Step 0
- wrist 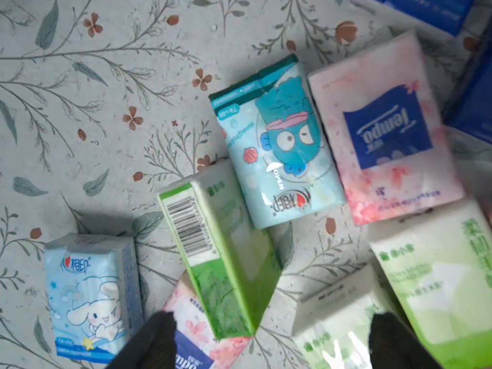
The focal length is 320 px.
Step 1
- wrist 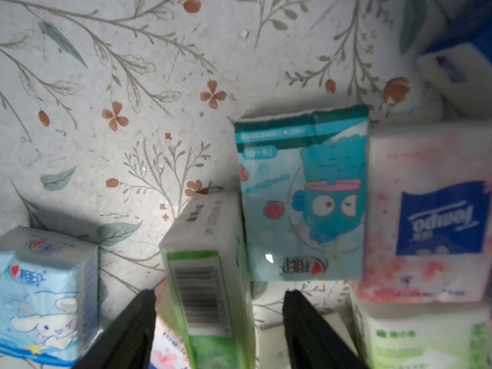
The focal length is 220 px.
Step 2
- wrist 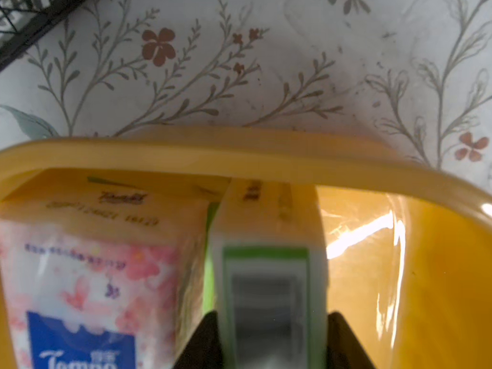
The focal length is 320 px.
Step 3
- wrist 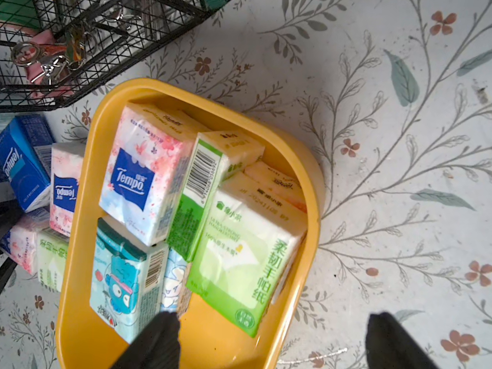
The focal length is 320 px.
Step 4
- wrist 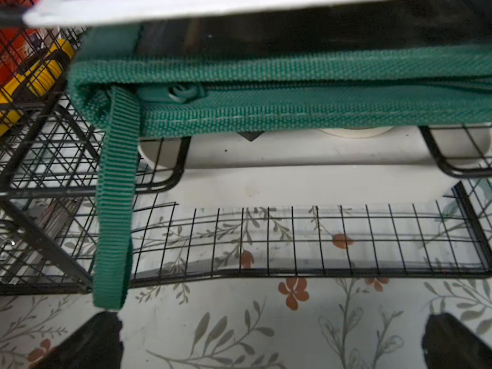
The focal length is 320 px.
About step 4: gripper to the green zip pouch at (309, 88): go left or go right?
right

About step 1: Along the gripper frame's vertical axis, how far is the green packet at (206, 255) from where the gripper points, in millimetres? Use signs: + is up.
+31

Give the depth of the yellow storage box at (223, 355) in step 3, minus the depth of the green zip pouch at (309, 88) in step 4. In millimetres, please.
152

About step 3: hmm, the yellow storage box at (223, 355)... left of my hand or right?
left

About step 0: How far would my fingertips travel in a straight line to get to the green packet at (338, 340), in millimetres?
92

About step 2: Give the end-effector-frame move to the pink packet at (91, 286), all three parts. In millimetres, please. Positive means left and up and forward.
(+50, +18, -2)

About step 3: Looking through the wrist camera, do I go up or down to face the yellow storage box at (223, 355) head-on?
down

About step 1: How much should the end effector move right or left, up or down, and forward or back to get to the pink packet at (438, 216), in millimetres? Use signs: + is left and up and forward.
(-89, +34, +12)

